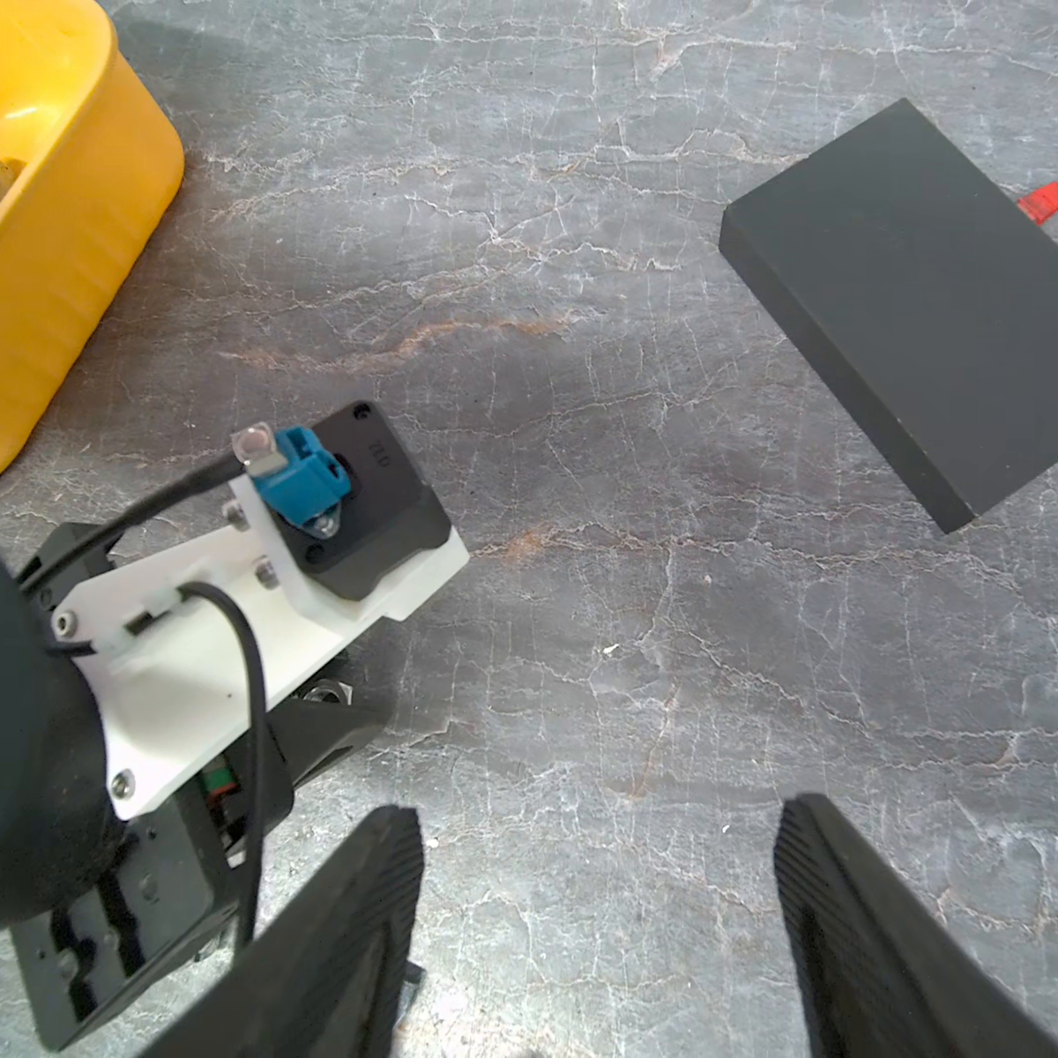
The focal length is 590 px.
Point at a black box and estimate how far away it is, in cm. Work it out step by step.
Position in the image: (972, 346)
Endpoints: (831, 389), (1036, 224)
Size in the image = sqrt((1036 - 831)^2 + (389 - 224)^2) = 263 px
Real size: about 10.5 cm
Distance = focal length * real size / size in the image = 590 * 10.5 / 263 = 23.6 cm
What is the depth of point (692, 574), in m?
0.246
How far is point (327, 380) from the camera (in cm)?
28.8
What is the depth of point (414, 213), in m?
0.313
